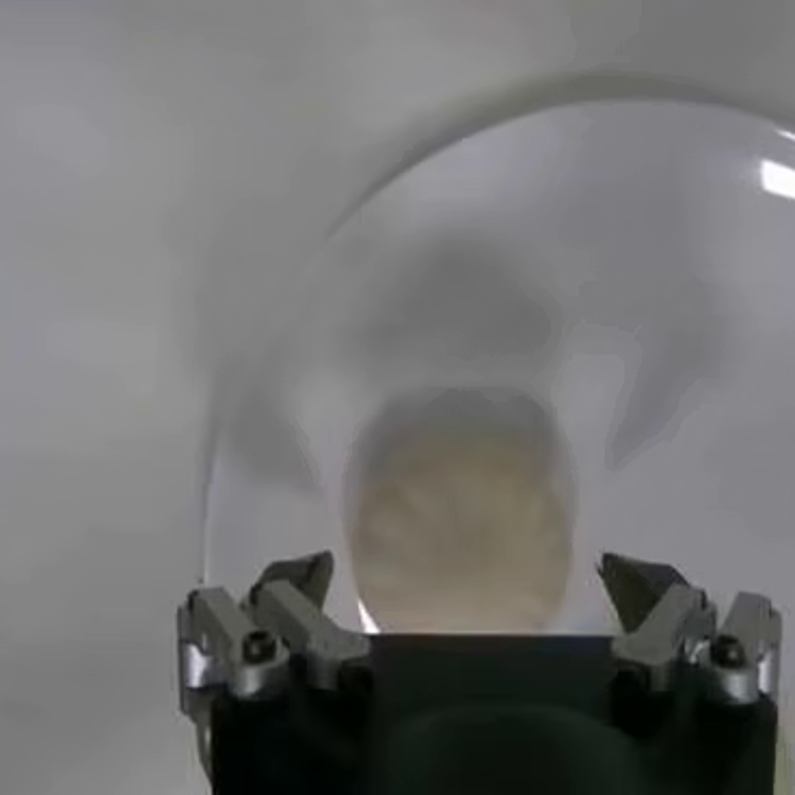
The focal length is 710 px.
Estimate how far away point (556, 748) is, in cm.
12.5
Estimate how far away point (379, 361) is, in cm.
25.6
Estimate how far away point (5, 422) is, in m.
0.258
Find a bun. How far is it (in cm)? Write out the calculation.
Position in the image: (461, 510)
Endpoints: (351, 510), (569, 510)
Span in the image = 569 - 351 = 218 px
Real span ~ 8.1 cm
Depth = focal length * real span / span in the image = 710 * 8.1 / 218 = 26.4 cm
